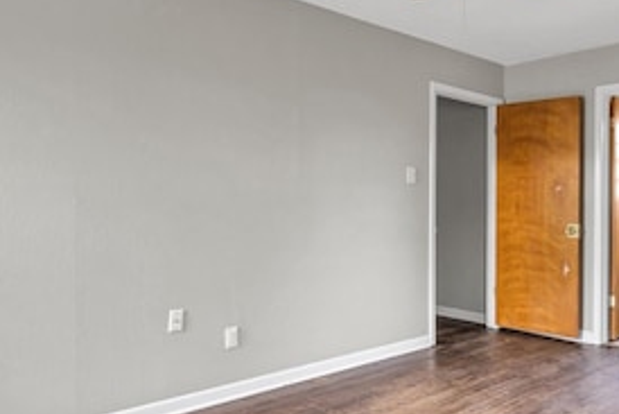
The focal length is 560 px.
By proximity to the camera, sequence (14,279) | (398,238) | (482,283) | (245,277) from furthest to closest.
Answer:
(482,283) > (398,238) > (245,277) > (14,279)

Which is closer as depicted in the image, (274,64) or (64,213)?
(64,213)

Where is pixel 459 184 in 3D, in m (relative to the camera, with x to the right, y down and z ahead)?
(1.58, -0.23, 5.67)

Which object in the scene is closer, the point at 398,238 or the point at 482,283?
the point at 398,238

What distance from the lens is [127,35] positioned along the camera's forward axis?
343 centimetres

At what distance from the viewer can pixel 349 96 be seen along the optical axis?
4.21 metres

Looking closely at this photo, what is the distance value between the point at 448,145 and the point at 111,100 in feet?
11.3

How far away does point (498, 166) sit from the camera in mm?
5136

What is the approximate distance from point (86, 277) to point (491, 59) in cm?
375

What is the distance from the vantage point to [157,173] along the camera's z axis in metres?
3.48

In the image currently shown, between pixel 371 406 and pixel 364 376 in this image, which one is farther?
pixel 364 376

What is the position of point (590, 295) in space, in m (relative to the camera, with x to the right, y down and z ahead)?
(2.43, 0.76, 4.38)

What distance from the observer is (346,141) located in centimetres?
420

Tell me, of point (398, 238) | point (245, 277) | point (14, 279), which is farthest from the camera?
point (398, 238)

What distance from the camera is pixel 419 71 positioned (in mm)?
4610

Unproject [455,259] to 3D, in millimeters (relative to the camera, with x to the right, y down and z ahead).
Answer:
(1564, 556, 5749)

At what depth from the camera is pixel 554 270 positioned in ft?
15.1

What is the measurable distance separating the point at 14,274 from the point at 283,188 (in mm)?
1486

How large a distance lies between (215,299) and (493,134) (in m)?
3.06

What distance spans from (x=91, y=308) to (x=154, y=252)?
1.36 ft

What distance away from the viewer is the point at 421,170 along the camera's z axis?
461 cm

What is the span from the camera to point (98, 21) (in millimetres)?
3355

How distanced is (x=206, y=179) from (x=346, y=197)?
1027 mm
